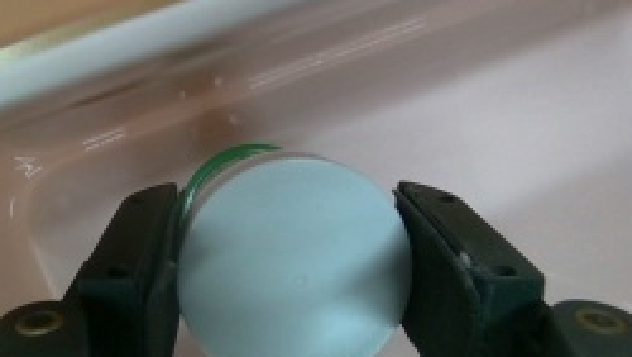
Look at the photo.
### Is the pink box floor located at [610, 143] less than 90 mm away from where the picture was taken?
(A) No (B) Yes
A

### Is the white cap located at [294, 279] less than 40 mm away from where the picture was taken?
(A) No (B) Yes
A

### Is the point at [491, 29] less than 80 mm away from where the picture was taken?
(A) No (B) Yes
A

